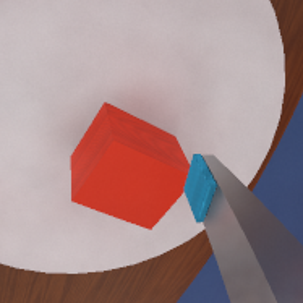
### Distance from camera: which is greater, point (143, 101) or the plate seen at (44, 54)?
point (143, 101)

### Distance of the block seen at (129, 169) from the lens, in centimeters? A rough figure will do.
14

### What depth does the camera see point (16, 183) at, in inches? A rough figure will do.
7

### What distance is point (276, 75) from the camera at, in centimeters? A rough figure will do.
15

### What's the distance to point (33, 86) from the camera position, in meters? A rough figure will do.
0.15

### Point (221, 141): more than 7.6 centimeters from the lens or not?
Yes.

